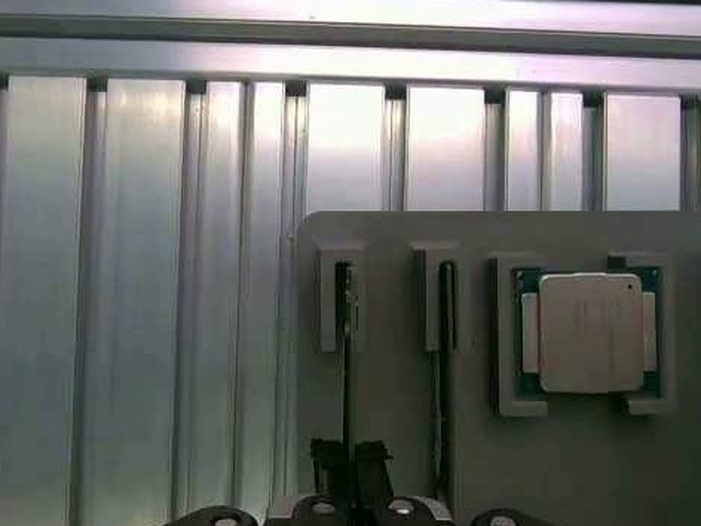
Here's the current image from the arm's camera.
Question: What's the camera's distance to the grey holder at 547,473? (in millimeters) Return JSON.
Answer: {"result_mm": 225}

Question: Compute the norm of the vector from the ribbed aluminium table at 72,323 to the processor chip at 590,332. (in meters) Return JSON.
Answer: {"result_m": 0.195}

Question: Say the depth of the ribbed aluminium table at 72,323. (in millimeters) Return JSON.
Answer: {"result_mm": 225}

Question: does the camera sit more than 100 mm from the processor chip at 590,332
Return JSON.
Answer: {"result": true}

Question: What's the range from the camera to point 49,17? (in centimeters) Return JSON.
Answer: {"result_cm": 22.3}

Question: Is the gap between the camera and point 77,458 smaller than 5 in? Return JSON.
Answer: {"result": false}

